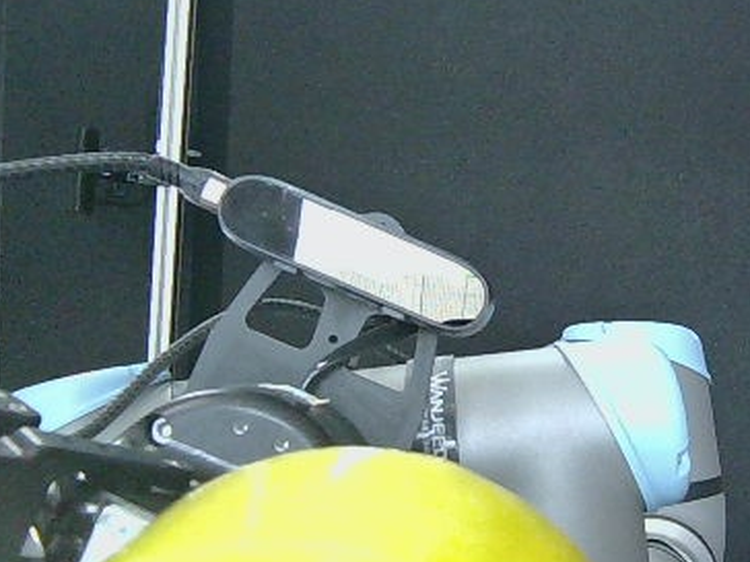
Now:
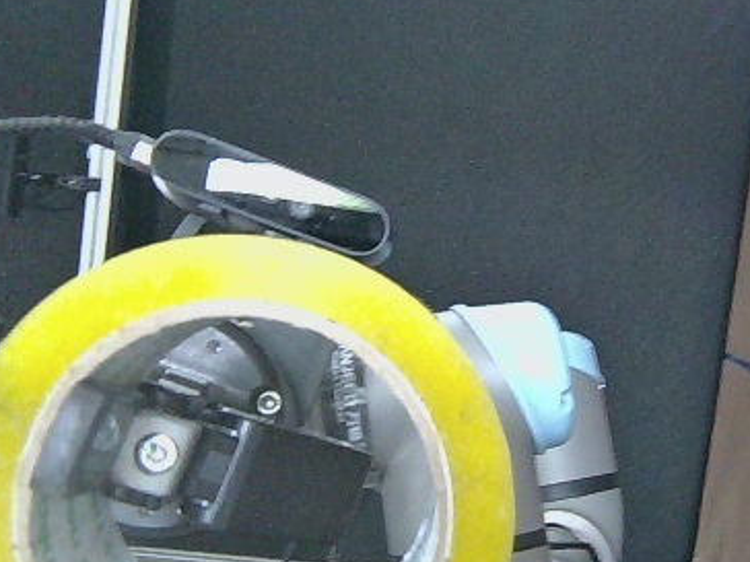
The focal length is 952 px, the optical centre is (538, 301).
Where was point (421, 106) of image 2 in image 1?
[480, 90]
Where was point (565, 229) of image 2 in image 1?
[630, 209]
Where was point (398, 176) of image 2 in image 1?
[460, 161]
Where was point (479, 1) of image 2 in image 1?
out of view
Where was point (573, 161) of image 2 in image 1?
[636, 139]
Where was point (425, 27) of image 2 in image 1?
[482, 10]
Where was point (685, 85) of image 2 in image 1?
[748, 56]
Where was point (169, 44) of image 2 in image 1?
[230, 39]
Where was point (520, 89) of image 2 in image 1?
[579, 68]
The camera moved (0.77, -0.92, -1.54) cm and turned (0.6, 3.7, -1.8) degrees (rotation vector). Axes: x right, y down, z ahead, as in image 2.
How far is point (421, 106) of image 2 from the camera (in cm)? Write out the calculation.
Match in image 1: (480, 90)
Lens distortion: small
With the camera's turn undone = (480, 90) rotated by (-0.6, -3.7, 1.8) degrees = (425, 97)
Parallax in y = 97 - 106 = -9 px, too small to triangulate
Depth ≈ 139.1 cm
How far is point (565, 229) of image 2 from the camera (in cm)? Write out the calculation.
Match in image 1: (630, 209)
Lens distortion: small
With the camera's turn undone = (630, 209) rotated by (-0.6, -3.7, 1.8) degrees = (571, 221)
Parallax in y = 221 - 229 = -8 px, too small to triangulate
Depth ≈ 142.5 cm
